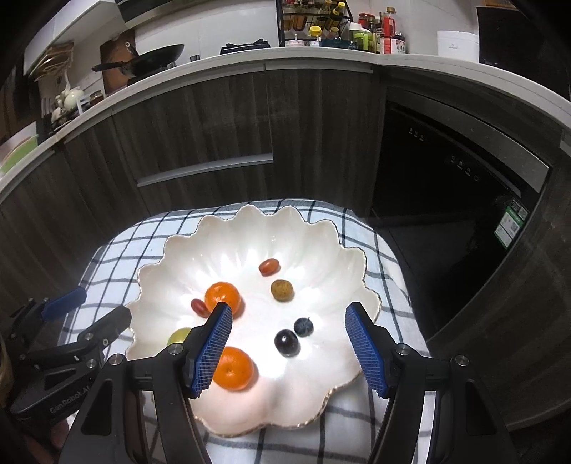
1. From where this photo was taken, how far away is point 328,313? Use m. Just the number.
0.244
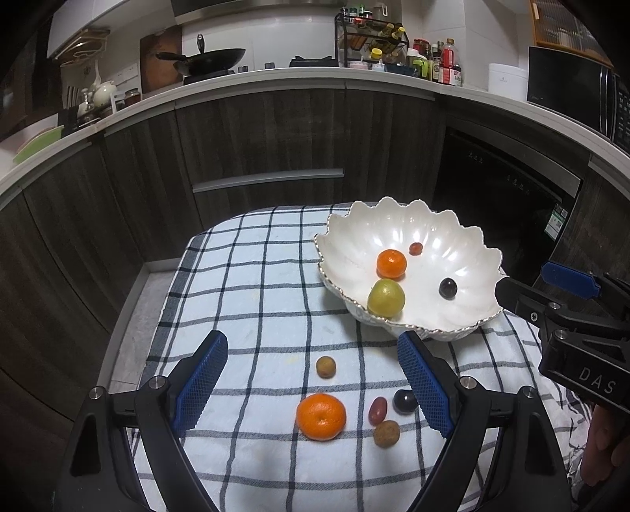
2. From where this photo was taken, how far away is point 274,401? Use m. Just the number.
0.225
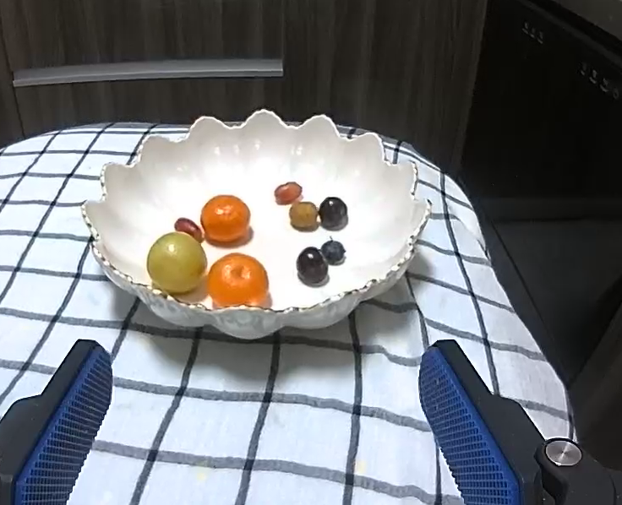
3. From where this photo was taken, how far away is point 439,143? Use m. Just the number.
1.144
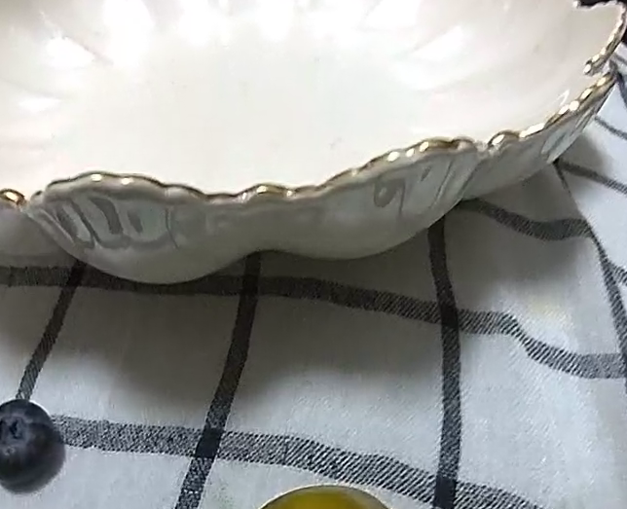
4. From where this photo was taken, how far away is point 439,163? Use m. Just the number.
0.116
